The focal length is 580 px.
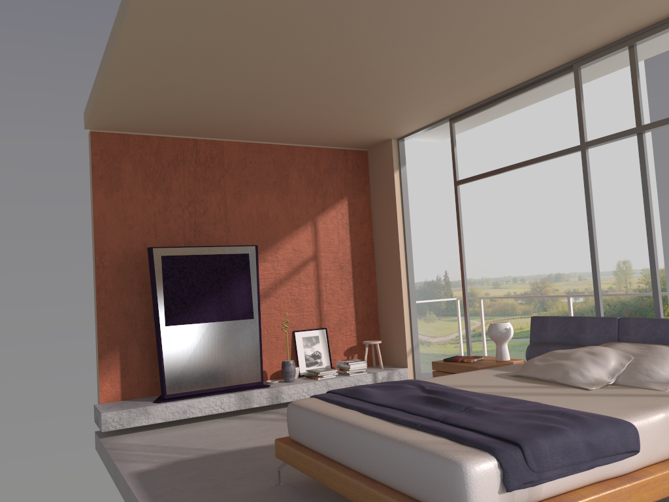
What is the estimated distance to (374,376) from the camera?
6926 mm

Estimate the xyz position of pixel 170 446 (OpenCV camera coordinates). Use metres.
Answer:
(-1.45, 1.73, 5.13)

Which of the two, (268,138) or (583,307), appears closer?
(268,138)

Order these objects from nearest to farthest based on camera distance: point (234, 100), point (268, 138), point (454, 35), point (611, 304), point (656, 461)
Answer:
point (656, 461)
point (454, 35)
point (234, 100)
point (268, 138)
point (611, 304)

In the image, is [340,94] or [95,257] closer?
[340,94]

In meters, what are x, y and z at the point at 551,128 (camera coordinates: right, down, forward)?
(8.70, -4.92, 23.27)

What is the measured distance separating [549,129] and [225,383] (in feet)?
68.0

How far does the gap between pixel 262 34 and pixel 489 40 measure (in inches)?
69.4

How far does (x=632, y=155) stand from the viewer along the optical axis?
74.3 feet

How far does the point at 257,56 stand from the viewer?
456cm

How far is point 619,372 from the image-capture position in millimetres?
3742

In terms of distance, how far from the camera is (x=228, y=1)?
368 centimetres

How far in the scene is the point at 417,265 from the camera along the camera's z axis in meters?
24.0

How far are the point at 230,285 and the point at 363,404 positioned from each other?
10.2 ft

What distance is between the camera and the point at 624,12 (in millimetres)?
4181

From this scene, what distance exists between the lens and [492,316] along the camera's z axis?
76.5 feet

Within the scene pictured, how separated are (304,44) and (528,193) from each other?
67.5 ft

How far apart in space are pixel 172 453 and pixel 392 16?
12.7 ft

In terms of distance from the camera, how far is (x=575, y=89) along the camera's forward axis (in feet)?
16.6

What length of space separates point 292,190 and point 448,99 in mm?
2306

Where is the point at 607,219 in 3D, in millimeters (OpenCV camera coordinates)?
(10683, -1215, 22691)

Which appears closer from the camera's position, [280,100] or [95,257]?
[280,100]

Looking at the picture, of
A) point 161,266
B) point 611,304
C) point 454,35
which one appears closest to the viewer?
point 454,35
